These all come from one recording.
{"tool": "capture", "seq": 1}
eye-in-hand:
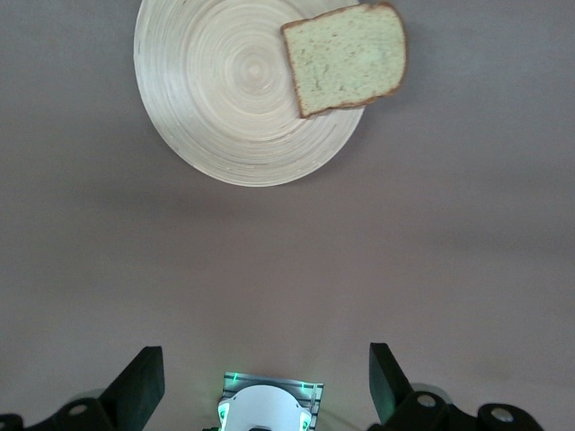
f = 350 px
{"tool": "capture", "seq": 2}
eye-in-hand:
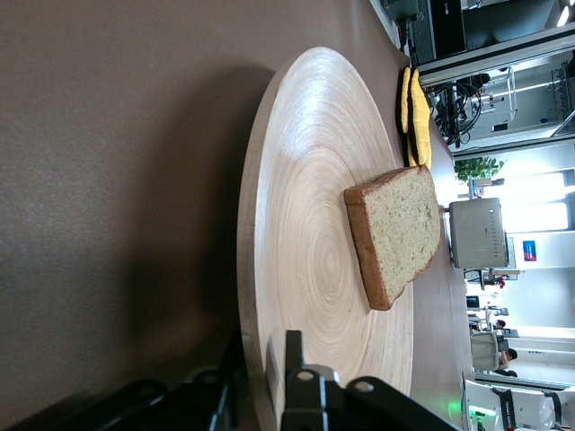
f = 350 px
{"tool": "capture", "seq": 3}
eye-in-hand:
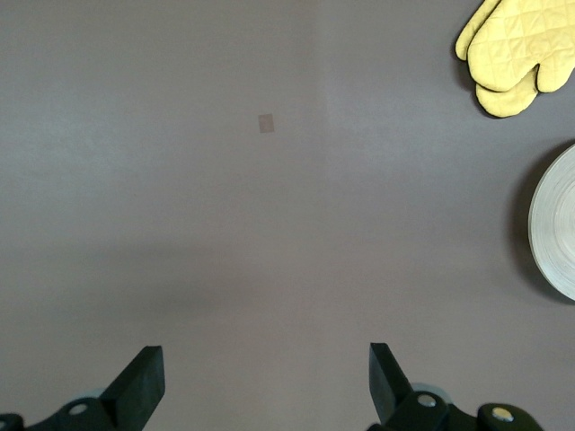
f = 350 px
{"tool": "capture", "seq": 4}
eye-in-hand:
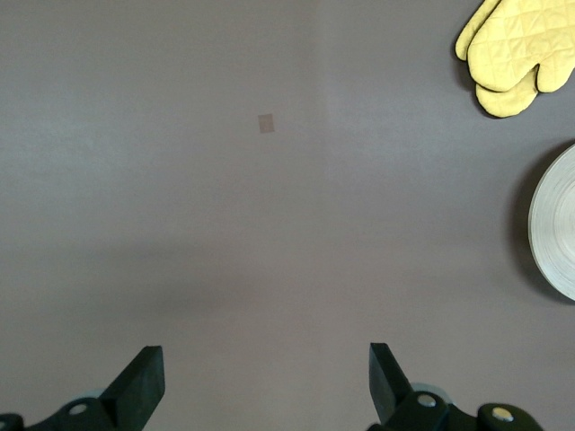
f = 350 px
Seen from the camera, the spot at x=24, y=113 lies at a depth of 0.563 m.
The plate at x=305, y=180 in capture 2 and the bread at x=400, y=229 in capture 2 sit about 0.143 m from each other.
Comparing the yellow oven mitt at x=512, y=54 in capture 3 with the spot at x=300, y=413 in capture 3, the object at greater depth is the spot at x=300, y=413 in capture 3.
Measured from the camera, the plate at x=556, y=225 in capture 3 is 0.574 m away.
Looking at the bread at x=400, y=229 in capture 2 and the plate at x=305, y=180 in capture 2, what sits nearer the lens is the plate.
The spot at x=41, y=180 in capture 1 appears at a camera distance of 0.539 m.
